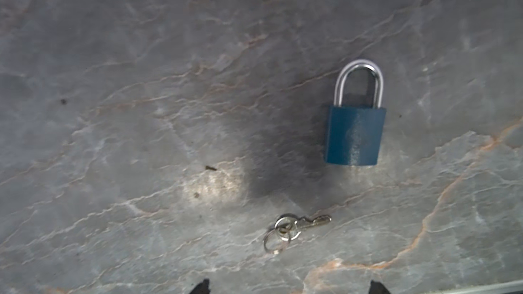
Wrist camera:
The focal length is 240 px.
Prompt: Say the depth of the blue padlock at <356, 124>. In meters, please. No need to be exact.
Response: Close to 0.10m.

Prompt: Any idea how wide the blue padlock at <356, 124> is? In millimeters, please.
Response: I'd say 24mm.

